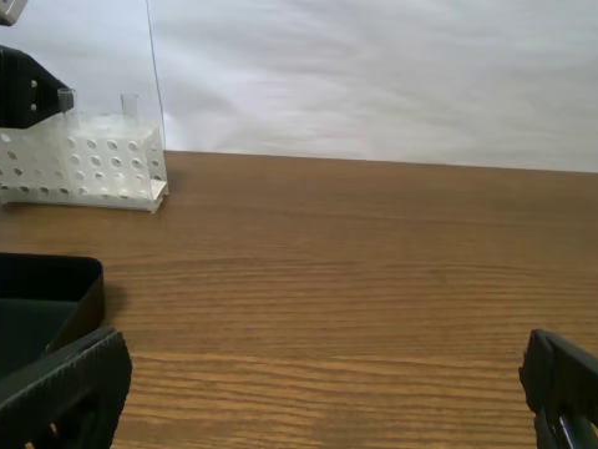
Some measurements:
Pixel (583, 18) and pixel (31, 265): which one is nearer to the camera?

pixel (31, 265)

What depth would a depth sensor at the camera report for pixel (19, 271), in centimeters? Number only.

33.3

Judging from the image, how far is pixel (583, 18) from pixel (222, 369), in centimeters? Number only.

61.8

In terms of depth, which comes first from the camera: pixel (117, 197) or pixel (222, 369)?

pixel (222, 369)

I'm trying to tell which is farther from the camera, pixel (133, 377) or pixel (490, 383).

pixel (490, 383)

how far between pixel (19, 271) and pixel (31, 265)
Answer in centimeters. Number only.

1.3

